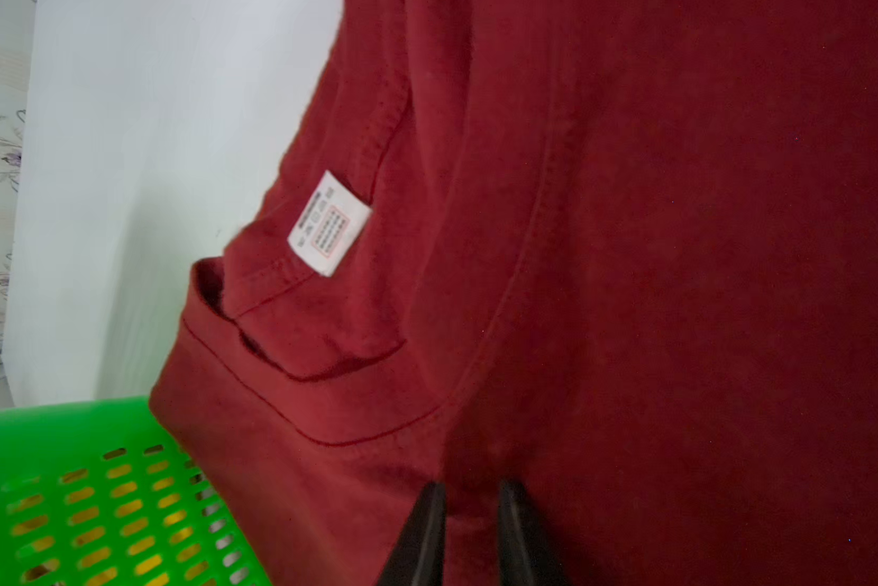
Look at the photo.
how far the green basket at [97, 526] from gripper fingers
Use cm. A rough figure will do.
13

